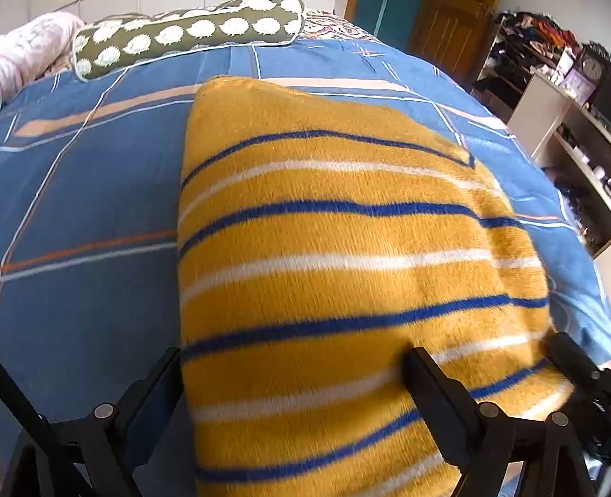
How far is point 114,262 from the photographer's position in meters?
0.145

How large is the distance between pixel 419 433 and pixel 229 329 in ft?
0.271

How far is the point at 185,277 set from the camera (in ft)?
0.338

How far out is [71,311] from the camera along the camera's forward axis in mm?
122

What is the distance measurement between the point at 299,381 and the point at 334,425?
20mm

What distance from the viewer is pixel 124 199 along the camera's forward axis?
0.174 meters

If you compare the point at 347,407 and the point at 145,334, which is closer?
the point at 347,407

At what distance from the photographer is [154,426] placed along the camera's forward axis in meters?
0.067

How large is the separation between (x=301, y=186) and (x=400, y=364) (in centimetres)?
7.6

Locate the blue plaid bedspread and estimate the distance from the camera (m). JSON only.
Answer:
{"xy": [68, 221], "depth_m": 0.157}

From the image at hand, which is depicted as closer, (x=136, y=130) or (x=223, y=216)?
(x=223, y=216)

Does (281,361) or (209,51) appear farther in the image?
(209,51)

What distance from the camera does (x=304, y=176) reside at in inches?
4.31

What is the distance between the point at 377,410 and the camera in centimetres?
8.4

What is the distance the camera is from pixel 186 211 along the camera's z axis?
116mm

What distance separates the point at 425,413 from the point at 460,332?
41mm

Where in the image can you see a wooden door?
(450, 14)

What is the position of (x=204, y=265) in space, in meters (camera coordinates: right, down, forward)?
(-0.037, 0.006, 0.099)

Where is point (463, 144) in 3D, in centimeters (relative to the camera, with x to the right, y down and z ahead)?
(18.7, -12.6, 28.3)
